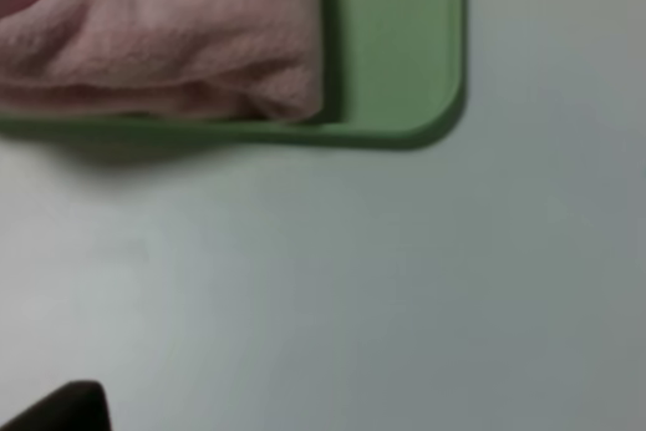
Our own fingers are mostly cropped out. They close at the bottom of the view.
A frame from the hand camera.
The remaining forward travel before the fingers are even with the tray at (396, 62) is 286 millimeters.
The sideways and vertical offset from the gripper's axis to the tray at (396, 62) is 1 millimeter left and 10 millimeters up.
